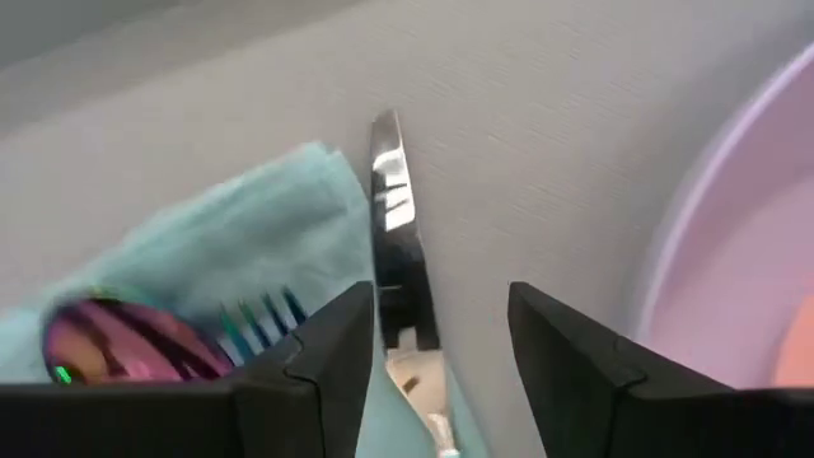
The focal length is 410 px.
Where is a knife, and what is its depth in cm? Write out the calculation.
Location: (416, 368)
Endpoints: (371, 129), (427, 428)
Size in pixels = √((427 - 371)² + (428 - 129)²) = 304 px
True size ≈ 10.6 cm
Distance = focal length × true size / size in pixels = 410 × 10.6 / 304 = 14.3 cm
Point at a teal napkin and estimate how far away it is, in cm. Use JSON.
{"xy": [270, 234], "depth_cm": 13.0}
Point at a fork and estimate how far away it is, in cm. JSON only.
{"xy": [235, 335], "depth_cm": 13.2}
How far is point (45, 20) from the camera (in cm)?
11.8
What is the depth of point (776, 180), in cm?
13.7
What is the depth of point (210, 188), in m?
0.132
